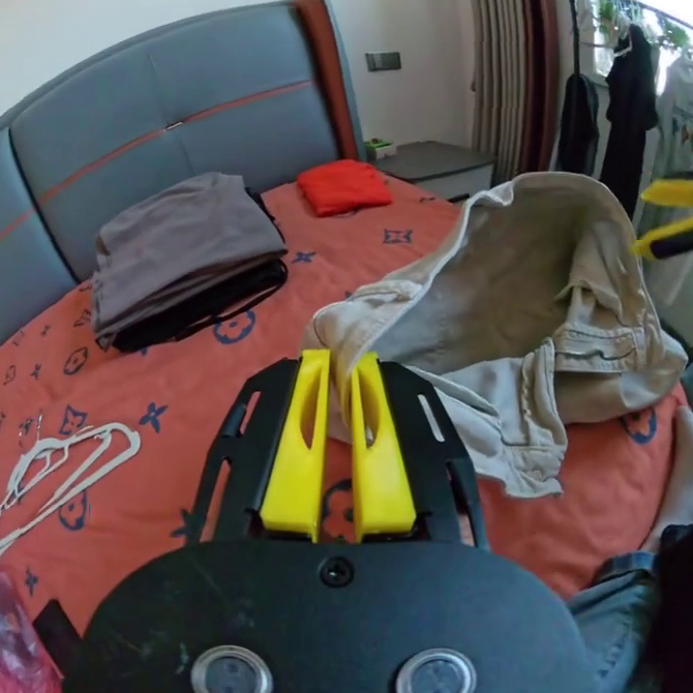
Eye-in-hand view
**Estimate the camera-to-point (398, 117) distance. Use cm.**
124.6

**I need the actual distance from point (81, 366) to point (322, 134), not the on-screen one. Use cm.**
109.6

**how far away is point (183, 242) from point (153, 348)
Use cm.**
22.0

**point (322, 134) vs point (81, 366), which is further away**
point (322, 134)

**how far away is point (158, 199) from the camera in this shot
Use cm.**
57.5

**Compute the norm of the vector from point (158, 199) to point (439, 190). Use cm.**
102.2

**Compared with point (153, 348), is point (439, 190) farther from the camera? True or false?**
true

